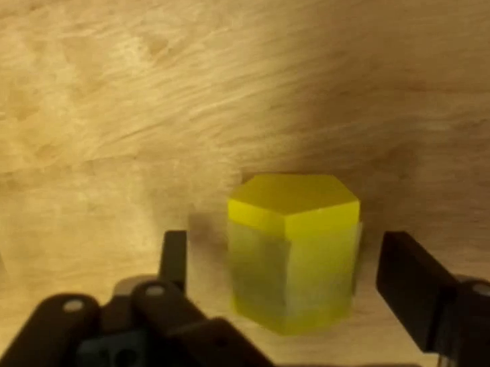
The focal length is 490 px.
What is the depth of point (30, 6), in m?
0.161
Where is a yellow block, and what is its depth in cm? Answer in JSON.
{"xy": [295, 226], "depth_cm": 13.4}
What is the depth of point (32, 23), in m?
0.163
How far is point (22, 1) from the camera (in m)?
0.161
